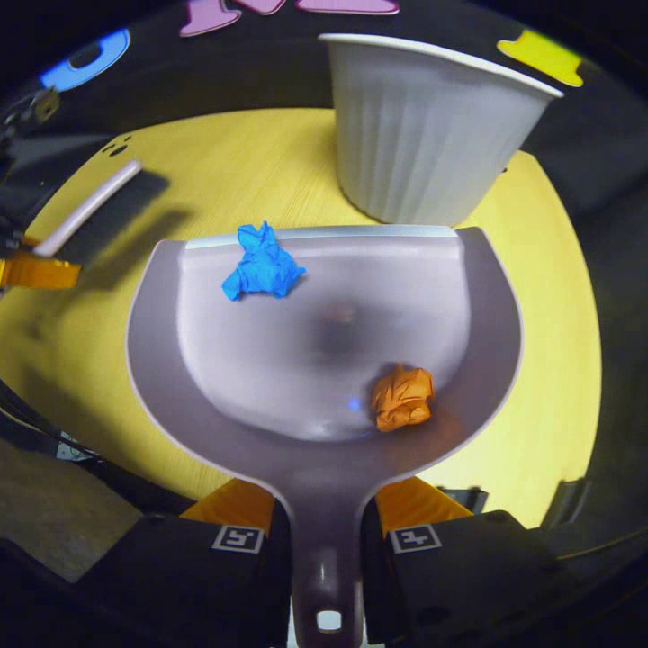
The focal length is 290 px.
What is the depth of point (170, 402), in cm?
12.7
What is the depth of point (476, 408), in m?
0.116
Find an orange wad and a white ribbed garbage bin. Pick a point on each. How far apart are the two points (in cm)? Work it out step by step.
Orange wad: at (403, 397), depth ≈ 13.6 cm
White ribbed garbage bin: at (426, 135), depth ≈ 15.1 cm
Difference in the image plane ≈ 20.0 cm
Depth difference = 15.1 - 13.6 = 1.5 cm
Straight-line distance = √(difference in the image plane² + depth difference²) = √(20.0² + 1.5²) = 20.1 cm
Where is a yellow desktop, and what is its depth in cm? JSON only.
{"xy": [540, 361], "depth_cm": 23.6}
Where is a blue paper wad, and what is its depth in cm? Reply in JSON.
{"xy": [261, 265], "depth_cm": 16.4}
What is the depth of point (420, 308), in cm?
16.2
